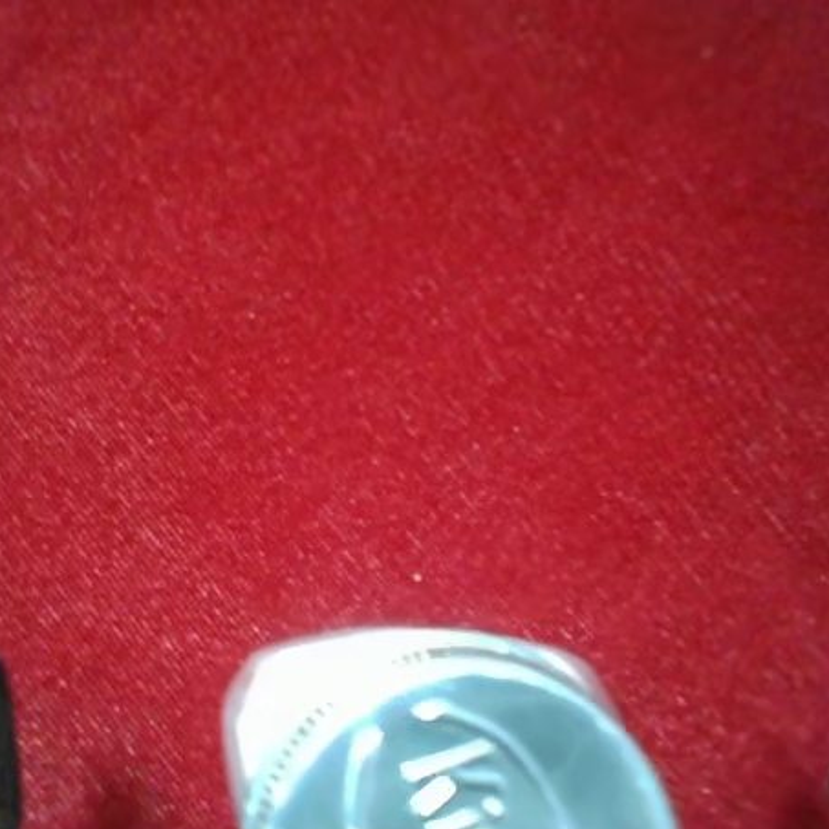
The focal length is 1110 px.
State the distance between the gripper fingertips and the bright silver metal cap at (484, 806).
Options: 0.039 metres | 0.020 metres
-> 0.039 metres
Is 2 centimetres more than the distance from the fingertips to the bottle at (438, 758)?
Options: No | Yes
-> No
